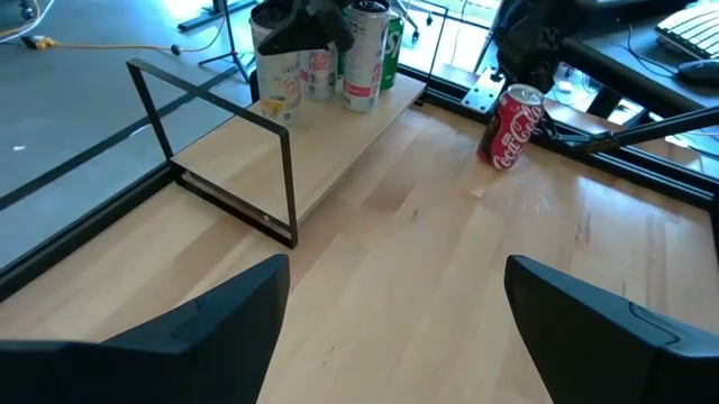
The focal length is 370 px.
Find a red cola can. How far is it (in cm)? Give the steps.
Location: (520, 102)
Opposite edges: (494, 167), (528, 87)
Span in pixels = √((528 - 494)² + (167 - 87)²) = 87 px
Physical span ≈ 12.7 cm
Distance from the camera = focal length · physical span / span in pixels = 370 · 12.7 / 87 = 54.0 cm
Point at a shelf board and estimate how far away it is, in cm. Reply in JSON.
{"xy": [236, 157], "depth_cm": 48.3}
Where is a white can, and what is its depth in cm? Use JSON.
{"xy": [318, 61], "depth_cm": 54.1}
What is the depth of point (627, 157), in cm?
62.2
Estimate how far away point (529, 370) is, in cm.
37.7
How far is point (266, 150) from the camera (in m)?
0.499
